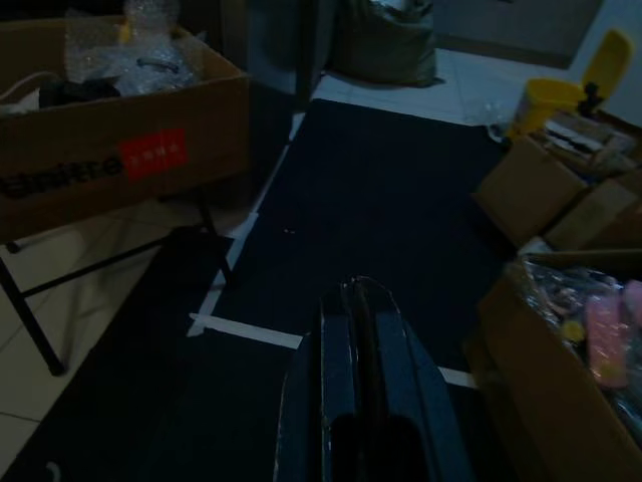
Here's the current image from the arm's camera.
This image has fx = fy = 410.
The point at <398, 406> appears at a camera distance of 6.6 cm.
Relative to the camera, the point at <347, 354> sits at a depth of 7.3 cm.
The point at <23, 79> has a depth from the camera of 72.6 cm.
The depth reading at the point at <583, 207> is 102.0 cm.
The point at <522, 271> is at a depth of 72.1 cm.
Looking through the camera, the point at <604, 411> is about 54.5 cm away.
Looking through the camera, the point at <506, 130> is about 173.6 cm away.
